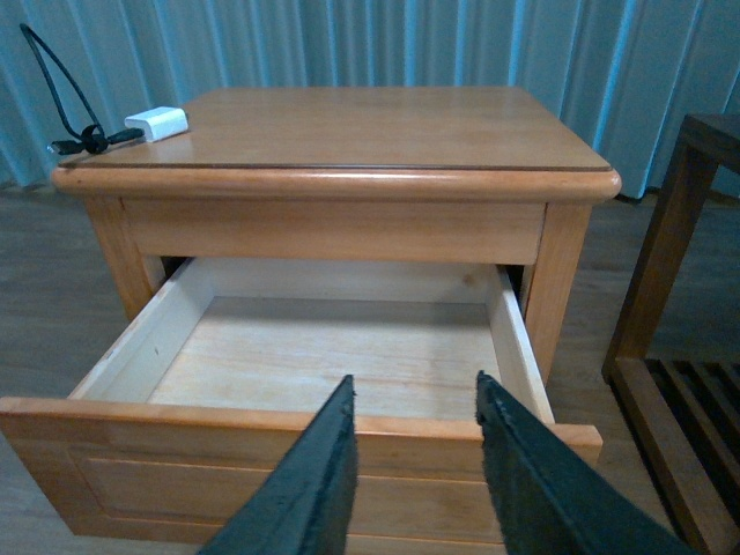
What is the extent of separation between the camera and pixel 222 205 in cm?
40.2

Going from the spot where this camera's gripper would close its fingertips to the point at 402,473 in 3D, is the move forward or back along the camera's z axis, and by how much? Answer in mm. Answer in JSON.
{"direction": "forward", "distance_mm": 179}

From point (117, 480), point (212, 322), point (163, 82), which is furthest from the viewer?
point (163, 82)

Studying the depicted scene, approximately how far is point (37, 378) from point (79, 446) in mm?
755

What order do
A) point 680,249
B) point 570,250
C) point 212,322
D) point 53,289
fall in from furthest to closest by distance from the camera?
point 53,289 → point 680,249 → point 212,322 → point 570,250

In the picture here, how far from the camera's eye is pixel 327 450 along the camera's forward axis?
0.078m

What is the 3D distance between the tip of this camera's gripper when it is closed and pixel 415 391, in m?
0.338

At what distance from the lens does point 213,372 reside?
45.5cm

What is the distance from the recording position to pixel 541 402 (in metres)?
0.321

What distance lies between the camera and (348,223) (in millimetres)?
403

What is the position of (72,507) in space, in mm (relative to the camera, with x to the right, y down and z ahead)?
(-220, 165, 335)

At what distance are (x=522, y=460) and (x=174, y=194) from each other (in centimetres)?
38.9

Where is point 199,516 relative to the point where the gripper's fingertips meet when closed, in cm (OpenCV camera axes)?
(-13.1, 14.5, 22.6)

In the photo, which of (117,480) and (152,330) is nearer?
(117,480)

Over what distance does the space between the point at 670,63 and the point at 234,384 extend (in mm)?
1571

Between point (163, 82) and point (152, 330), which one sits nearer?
point (152, 330)

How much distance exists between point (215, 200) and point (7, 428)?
22.0 centimetres

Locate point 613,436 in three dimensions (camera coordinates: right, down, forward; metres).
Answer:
(0.400, 0.253, 0.753)

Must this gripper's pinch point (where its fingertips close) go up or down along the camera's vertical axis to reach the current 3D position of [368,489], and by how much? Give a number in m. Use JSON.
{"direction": "down", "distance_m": 0.108}

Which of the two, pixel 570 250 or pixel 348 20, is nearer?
pixel 570 250

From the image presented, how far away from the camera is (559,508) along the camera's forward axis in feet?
0.203

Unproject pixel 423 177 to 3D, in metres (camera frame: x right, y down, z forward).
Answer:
(0.042, -0.084, 0.367)

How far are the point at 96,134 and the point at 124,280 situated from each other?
13.9cm

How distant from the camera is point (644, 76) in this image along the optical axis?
4.630 feet

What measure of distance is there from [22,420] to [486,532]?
1.010 feet

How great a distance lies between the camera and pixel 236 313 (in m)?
0.537

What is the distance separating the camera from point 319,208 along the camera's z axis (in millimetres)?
397
